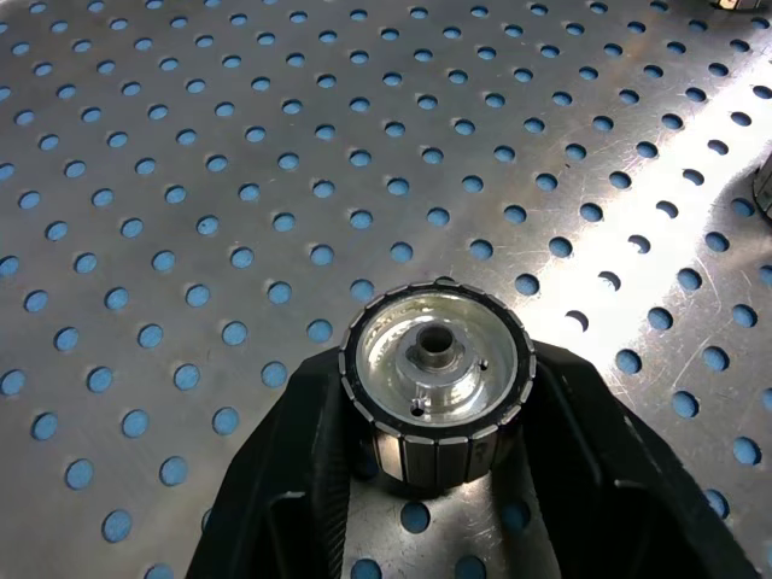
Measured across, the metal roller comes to 0.036 m.
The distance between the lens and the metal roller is 0.088 m.
